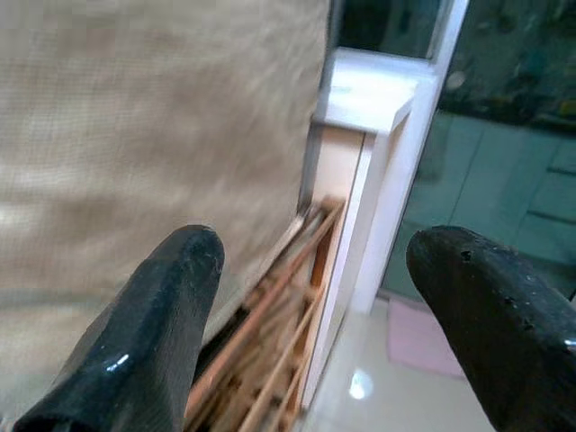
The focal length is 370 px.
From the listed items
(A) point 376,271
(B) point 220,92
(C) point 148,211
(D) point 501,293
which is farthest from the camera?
(A) point 376,271

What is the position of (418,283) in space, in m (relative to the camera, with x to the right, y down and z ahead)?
(0.036, 0.020, 0.097)

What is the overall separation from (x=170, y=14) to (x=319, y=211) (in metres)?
0.479

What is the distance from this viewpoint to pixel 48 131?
12.1 cm

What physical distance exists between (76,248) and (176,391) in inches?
3.73

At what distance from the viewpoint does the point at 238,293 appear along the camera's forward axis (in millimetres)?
280

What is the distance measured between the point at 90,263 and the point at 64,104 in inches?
2.46

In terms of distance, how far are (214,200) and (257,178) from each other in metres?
0.064

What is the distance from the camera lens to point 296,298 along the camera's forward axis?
67.7 centimetres

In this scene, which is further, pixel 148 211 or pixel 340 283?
pixel 340 283

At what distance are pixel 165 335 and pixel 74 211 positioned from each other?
9.7 cm

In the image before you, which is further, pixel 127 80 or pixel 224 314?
pixel 224 314

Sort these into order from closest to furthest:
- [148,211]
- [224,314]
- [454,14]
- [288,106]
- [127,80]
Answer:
[127,80], [148,211], [224,314], [288,106], [454,14]

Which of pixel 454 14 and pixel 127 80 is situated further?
pixel 454 14

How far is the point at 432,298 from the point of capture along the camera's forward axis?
0.297 ft

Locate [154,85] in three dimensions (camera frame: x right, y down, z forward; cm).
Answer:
(-5.6, -5.3, 15.3)

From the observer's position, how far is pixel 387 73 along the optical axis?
990 mm

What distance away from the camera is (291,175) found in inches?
14.45

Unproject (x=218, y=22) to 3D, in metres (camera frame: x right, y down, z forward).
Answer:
(-0.035, -0.095, 0.182)

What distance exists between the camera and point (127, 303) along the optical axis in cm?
6.2

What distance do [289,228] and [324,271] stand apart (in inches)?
12.99

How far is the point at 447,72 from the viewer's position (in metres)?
1.135

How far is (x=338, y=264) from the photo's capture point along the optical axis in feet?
2.315
